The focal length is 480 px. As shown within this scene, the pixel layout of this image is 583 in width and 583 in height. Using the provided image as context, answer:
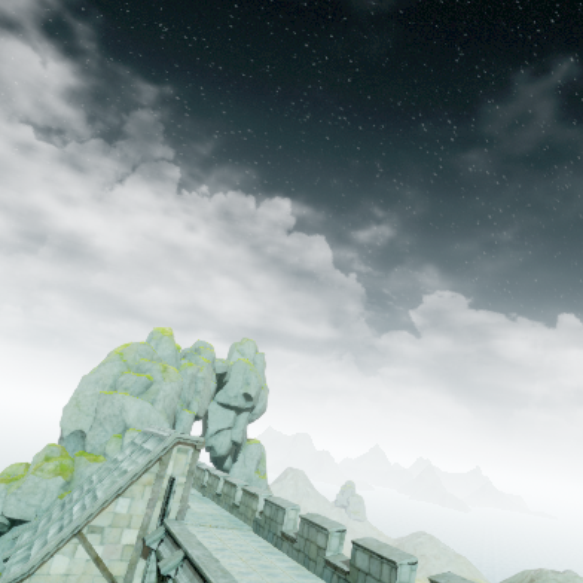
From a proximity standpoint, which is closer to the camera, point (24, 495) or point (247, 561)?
point (247, 561)

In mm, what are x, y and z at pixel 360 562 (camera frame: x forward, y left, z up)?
(13288, -2020, -7742)

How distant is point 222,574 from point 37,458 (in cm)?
2539

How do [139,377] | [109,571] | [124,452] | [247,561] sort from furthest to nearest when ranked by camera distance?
[139,377] > [124,452] > [109,571] > [247,561]

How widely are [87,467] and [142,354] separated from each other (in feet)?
31.2

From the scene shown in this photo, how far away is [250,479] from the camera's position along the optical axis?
56.7 m

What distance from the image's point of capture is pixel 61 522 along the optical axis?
2149cm

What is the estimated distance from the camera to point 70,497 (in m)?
25.7

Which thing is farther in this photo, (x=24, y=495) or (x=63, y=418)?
(x=63, y=418)

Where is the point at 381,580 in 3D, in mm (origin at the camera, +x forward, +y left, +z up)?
(12259, -2409, -7638)

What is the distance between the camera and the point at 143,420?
36.0 metres

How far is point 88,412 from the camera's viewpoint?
36941mm

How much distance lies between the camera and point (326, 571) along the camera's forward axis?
14758mm

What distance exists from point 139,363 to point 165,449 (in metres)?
19.9

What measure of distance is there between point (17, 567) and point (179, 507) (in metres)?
5.90

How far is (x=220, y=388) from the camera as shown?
5480 centimetres

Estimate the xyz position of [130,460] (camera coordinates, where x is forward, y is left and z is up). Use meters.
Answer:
(23.04, 7.25, -8.02)

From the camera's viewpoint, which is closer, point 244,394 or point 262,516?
point 262,516

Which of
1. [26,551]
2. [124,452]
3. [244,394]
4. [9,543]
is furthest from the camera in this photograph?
[244,394]

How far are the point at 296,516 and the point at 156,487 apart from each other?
5976mm

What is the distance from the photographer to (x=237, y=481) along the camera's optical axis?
83.6ft

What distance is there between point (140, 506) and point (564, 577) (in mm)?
35736

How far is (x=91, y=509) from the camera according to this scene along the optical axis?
19.2m
